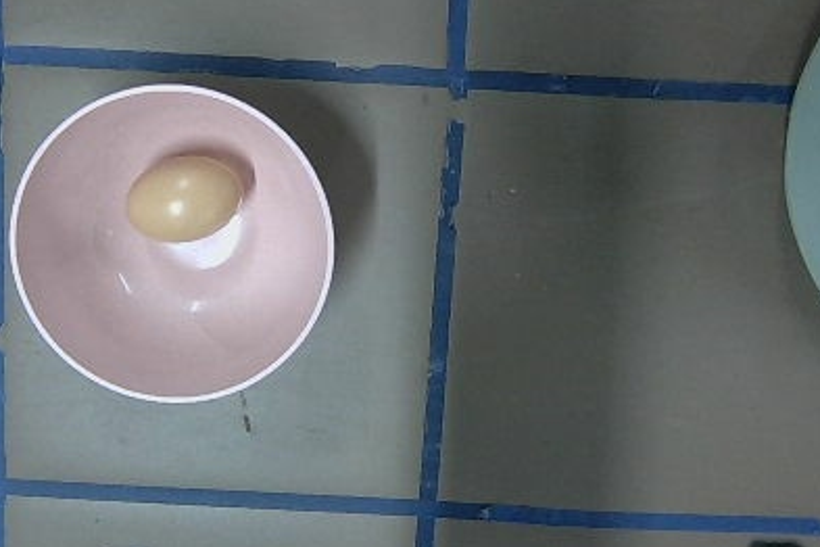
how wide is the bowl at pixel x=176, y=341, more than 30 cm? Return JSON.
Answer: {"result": false}
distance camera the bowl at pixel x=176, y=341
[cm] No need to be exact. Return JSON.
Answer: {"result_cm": 49}
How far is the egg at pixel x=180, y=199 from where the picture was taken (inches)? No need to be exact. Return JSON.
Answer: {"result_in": 18}
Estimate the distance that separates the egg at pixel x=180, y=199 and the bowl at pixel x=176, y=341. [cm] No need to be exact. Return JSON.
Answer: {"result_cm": 7}
